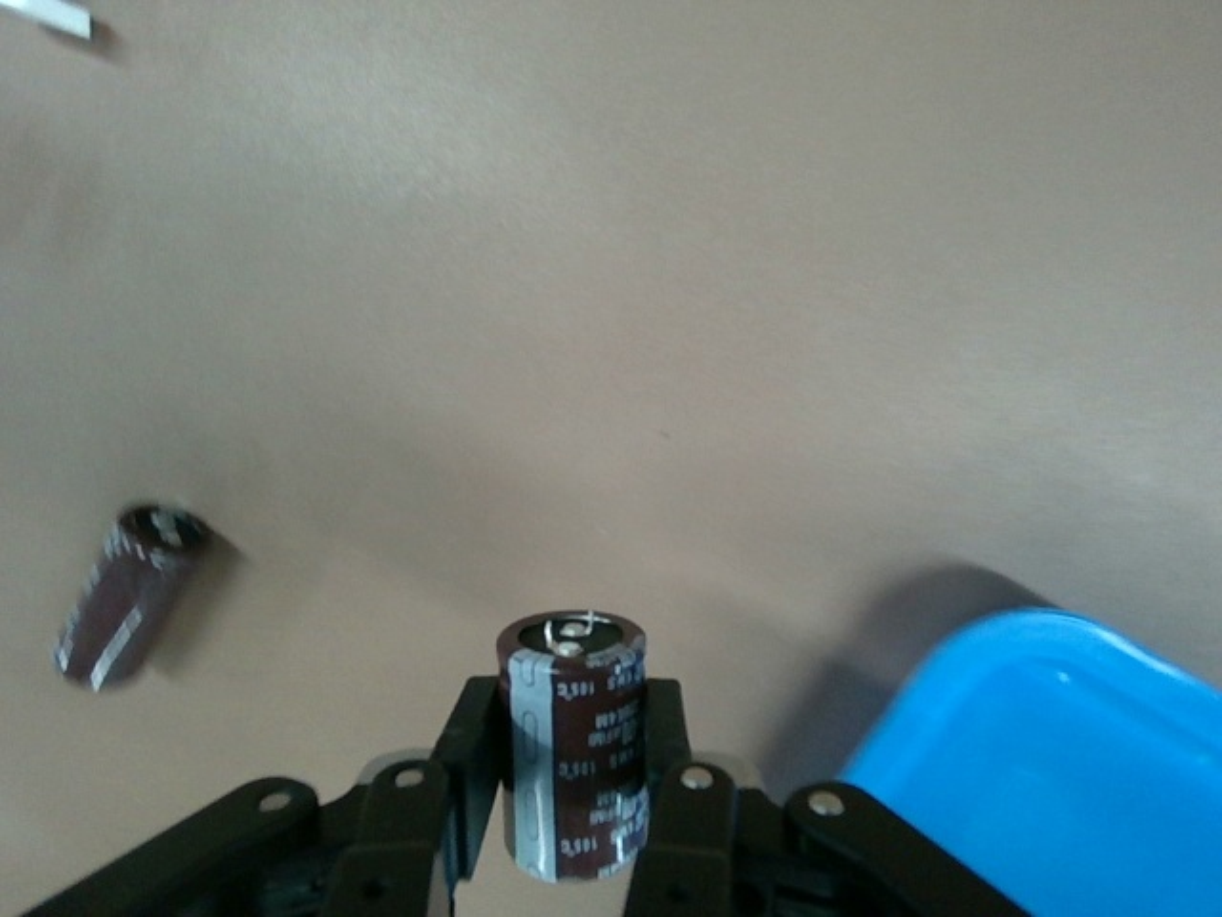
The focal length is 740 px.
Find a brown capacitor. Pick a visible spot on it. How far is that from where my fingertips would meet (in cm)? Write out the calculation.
Where the fingertips would meet: at (570, 746), depth ≈ 16.4 cm
Brown capacitor: at (571, 736), depth ≈ 13.6 cm
Ahead = object depth - fingertip depth = 13.6 - 16.4 = -2.8 cm
Right of the fingertips ≈ 0.2 cm
Down from the fingertips ≈ -1.3 cm
Straight-line distance = sqrt(ahead^2 + right^2 + down^2) = sqrt((-2.8)^2 + 0.2^2 + (-1.3)^2) = 3.1 cm
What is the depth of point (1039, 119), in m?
0.22
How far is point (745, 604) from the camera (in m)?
0.25
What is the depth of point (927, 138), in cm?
22.1
